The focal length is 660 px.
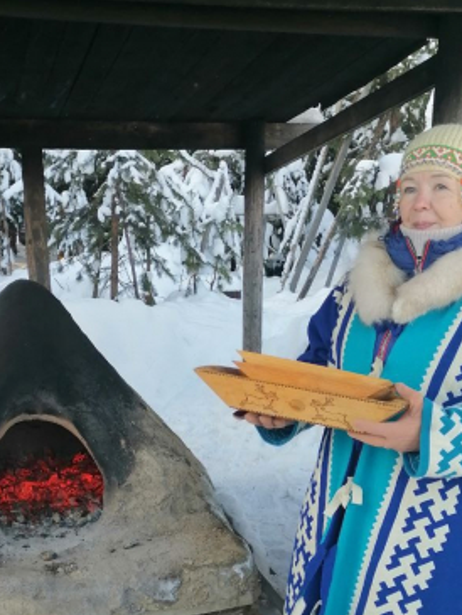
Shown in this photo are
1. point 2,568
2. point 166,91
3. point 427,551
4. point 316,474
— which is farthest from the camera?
point 166,91

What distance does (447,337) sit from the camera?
1.66 m

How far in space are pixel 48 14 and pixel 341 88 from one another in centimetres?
261

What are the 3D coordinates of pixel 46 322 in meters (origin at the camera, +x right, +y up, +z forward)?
(-0.99, -0.09, 3.54)

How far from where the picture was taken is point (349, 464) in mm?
1860

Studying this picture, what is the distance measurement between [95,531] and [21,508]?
1.61 feet

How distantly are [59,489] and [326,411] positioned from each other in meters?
2.19

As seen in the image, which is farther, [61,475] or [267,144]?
[267,144]

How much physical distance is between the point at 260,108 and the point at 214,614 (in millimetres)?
4165

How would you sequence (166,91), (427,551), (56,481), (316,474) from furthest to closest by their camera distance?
(166,91)
(56,481)
(316,474)
(427,551)

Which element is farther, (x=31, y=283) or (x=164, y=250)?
(x=164, y=250)

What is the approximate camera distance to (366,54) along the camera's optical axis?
408cm

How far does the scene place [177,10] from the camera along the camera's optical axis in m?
2.92

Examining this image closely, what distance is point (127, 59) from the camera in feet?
13.6

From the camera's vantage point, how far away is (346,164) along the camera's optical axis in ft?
44.0

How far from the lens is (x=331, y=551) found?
6.05 ft

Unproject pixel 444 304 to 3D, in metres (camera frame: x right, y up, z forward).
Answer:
(0.53, 0.00, 1.64)

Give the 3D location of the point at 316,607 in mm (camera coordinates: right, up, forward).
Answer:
(260, -910, 1911)

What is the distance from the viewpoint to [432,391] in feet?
5.47

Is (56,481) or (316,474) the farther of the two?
(56,481)

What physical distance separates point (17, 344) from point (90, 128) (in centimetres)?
303

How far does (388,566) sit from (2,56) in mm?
3604

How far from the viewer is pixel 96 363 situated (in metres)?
3.46
